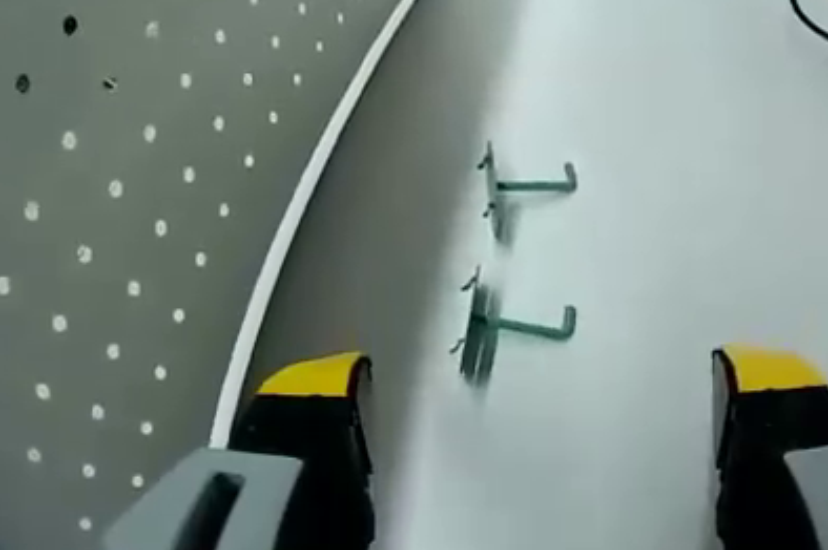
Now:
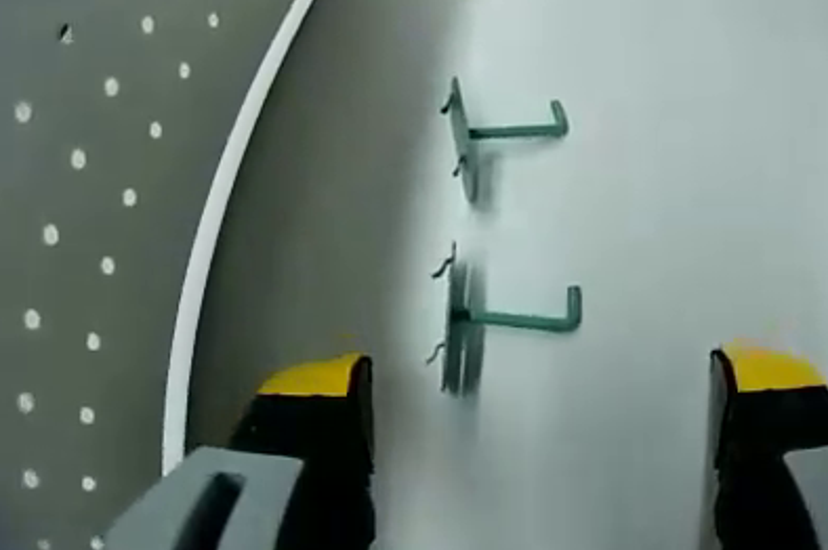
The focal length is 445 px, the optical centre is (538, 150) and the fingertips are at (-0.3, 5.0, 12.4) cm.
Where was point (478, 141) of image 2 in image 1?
[504, 192]
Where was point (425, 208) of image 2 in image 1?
[461, 246]
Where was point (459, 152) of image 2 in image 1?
[489, 200]
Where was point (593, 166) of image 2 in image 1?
[597, 215]
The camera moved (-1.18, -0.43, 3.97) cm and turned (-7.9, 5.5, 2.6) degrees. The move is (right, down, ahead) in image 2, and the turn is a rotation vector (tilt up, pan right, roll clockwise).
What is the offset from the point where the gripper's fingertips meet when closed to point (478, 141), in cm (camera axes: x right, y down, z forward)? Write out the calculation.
Match in image 1: (504, 192)
Lens distortion: too large to triangulate
Depth by eye ≈ 16.5 cm
Right of the camera = (x − centre x) × depth / focal length = (478 − 538) × 16.5 / 445 = -2.2 cm
Down from the camera = (y − centre y) × depth / focal length = (141 − 150) × 16.5 / 445 = -0.3 cm
From the fingertips = (right, down, depth) − fingertips = (-2.2, -0.3, 16.5) − (-0.3, 5.0, 12.4) = (-1.9, -5.3, 4.1) cm
Between the fingers? no
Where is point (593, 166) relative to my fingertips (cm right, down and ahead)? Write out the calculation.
Match in image 1: (597, 215)
Lens distortion: small
With the camera's turn undone = (597, 215) rotated by (7.9, -5.5, -2.6) degrees = (555, 151)
Shift in x = 555 − 593 = -38 px
Pixels from centre = 555 − 538 = 17 px
Depth = (focal length × move right − pixels from centre × move ahead) / shift = (445 × (-1.18) − 17 × 3.97) / (-38) = (-525.1 − 67.49) / (-38) = -592.59 / (-38) = 15.6 cm
Right of the camera = (x − centre x) × depth / focal length = (593 − 538) × 15.6 / 445 = 1.9 cm
Down from the camera = (y − centre y) × depth / focal length = (166 − 150) × 15.6 / 445 = 0.6 cm
From the fingertips = (right, down, depth) − fingertips = (1.9, 0.6, 15.6) − (-0.3, 5.0, 12.4) = (2.2, -4.4, 3.2) cm
Between the fingers? no
